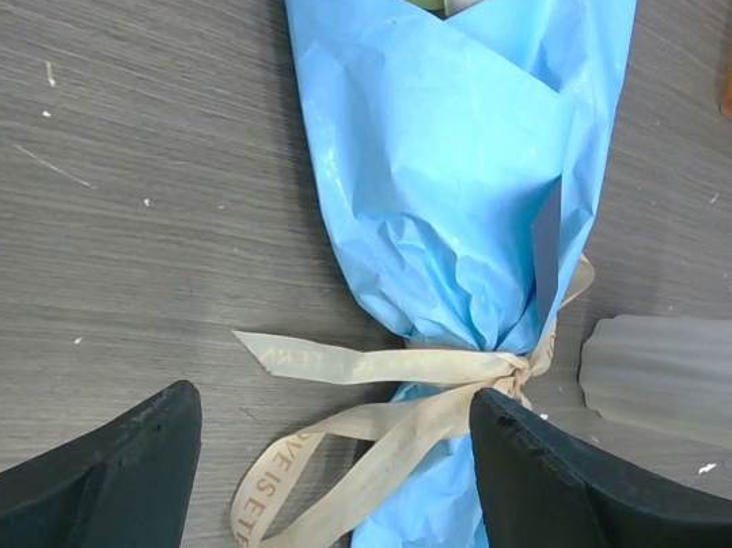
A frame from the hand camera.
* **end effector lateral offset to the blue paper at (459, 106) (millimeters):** right 59
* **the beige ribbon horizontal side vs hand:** right
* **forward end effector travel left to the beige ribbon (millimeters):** 74
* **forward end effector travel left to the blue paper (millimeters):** 176
